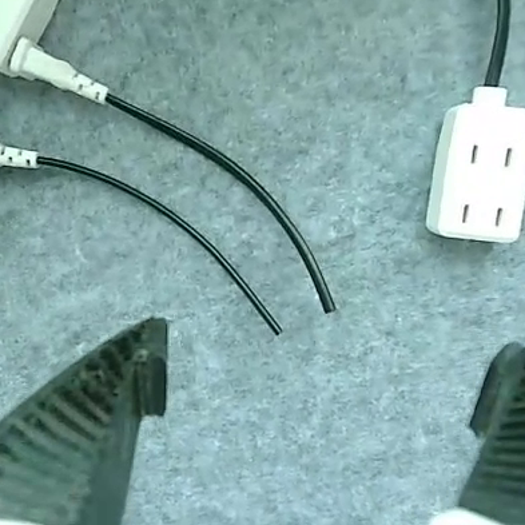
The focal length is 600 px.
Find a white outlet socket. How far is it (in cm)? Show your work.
Pixel: (481, 172)
Edges: (471, 239), (494, 87)
Apparent span = √((494 − 471)² + (239 − 87)²) = 154 px
Physical span ≈ 5.7 cm
Depth = focal length × physical span / apparent span = 600 × 5.7 / 154 = 22.2 cm
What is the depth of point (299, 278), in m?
0.254
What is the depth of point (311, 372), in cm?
25.8
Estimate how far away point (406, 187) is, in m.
0.244
